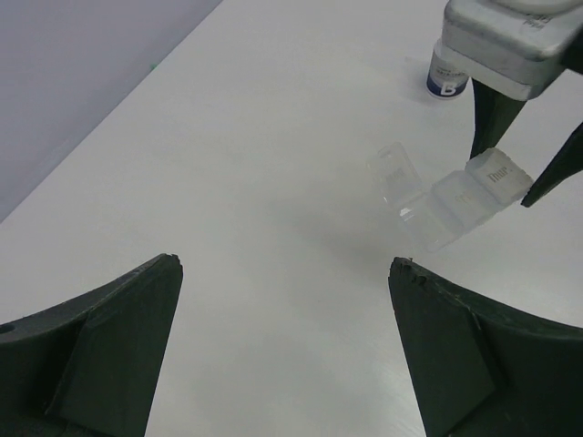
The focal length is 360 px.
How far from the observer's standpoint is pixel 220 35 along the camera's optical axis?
0.61 metres

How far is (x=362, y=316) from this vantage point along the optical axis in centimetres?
36.7

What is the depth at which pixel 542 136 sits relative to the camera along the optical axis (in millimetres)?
423

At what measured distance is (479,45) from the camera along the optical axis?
118mm

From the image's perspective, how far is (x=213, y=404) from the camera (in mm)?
353

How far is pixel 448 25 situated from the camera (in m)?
0.12

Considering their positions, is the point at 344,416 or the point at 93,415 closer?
the point at 93,415

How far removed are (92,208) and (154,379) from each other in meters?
0.44

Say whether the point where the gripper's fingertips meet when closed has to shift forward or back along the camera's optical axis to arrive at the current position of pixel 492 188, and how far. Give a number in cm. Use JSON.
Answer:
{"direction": "forward", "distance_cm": 8.7}

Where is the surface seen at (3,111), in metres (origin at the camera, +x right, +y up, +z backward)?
(-0.377, 0.142, -0.461)

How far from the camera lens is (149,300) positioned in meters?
0.12

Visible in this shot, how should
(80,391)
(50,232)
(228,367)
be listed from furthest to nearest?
(50,232) → (228,367) → (80,391)

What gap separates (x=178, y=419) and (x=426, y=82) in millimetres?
502

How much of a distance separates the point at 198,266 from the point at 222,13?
0.48 metres

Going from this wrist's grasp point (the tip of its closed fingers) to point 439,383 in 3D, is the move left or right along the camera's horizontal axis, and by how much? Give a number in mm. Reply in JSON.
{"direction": "right", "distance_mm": 45}

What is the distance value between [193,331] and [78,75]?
1.360 ft

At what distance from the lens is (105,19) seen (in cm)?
51.6

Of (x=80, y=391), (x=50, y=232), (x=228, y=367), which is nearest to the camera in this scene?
(x=80, y=391)

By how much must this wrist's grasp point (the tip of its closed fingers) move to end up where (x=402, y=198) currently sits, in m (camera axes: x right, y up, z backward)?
(0.080, 0.034, -0.101)

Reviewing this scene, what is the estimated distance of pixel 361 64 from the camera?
52.2 cm

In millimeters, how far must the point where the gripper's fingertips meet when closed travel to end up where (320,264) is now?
254

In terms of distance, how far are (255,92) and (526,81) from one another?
46.1 cm

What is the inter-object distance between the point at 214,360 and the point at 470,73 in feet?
1.14

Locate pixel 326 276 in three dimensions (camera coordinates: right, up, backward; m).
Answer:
(0.037, -0.061, -0.392)

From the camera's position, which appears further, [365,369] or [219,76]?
[219,76]

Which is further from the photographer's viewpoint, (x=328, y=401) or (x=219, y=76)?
(x=219, y=76)

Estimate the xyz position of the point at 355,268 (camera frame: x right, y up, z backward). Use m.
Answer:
(0.069, -0.052, -0.390)
